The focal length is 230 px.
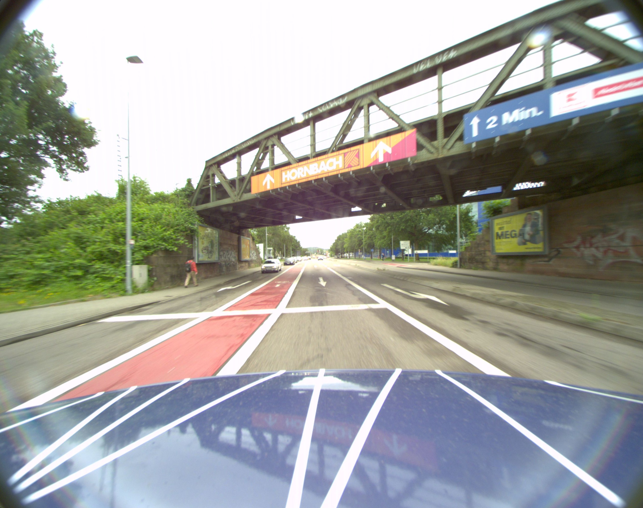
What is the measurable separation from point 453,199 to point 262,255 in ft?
115

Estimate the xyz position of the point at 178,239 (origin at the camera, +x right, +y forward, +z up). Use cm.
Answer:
(-826, 1293, 95)

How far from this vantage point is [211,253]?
17.7 m

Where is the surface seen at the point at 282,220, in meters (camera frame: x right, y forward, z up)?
(-3.93, 22.14, 3.51)

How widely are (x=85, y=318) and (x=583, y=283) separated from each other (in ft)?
63.0

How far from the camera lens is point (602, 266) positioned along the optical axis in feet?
34.7

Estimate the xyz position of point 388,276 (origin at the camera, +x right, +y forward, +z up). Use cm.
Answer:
(445, 1526, -133)

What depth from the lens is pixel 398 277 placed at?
13.8 metres

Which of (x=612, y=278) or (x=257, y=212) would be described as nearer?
(x=612, y=278)

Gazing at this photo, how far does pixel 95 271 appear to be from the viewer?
1008 cm

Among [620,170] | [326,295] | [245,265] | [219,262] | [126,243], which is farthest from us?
[245,265]

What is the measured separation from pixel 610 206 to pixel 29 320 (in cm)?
2189

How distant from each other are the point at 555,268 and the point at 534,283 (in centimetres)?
340

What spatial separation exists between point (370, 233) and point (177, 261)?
5980 centimetres

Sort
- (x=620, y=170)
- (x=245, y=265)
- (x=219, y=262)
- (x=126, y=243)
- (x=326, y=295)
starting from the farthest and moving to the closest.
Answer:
1. (x=245, y=265)
2. (x=219, y=262)
3. (x=620, y=170)
4. (x=126, y=243)
5. (x=326, y=295)

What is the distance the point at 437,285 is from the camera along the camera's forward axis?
9690mm

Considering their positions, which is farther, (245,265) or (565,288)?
(245,265)

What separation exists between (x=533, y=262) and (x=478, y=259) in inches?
177

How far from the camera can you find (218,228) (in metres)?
22.1

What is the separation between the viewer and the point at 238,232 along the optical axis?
94.3 ft

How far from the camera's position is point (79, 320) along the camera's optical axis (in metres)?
6.29

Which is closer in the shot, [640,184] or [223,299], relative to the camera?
[223,299]

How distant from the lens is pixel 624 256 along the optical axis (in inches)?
390
